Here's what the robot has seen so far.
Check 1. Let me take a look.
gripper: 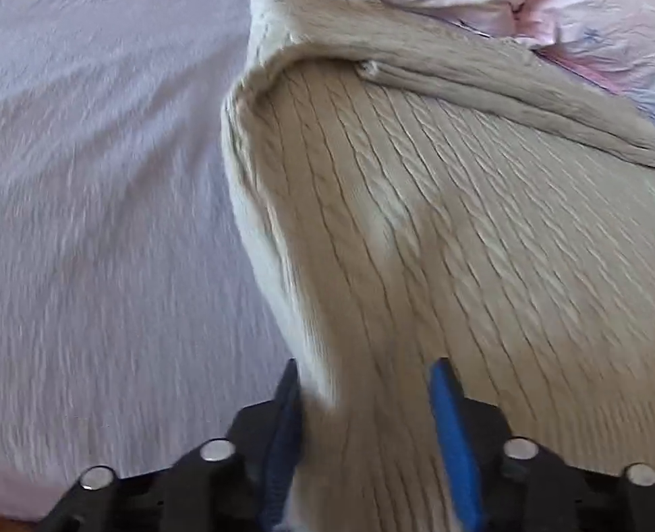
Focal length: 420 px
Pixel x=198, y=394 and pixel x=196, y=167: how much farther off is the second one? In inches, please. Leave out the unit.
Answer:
2.1
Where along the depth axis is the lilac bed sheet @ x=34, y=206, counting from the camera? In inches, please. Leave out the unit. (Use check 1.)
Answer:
5.1
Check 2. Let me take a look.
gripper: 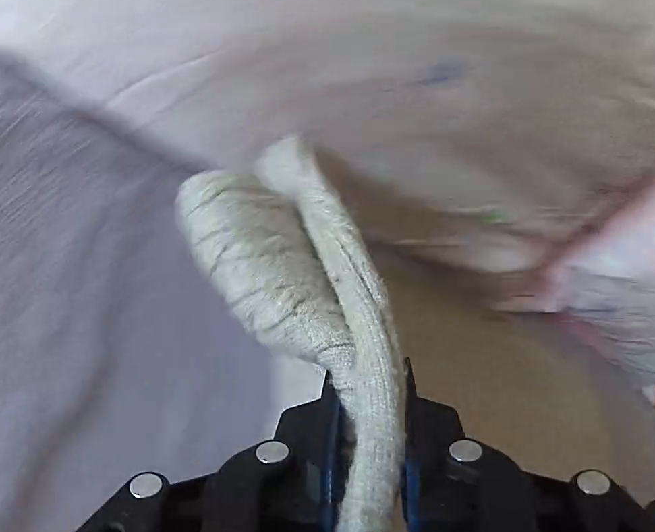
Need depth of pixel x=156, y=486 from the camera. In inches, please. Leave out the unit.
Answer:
2.7
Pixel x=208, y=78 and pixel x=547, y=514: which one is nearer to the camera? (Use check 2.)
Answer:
pixel x=547, y=514
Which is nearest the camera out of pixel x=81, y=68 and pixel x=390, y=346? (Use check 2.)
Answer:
pixel x=390, y=346
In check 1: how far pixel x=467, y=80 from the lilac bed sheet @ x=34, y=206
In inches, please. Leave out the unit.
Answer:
10.1
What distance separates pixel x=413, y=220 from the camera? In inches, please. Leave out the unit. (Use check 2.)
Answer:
9.7
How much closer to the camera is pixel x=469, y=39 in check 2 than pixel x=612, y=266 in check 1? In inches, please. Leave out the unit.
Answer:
1.0
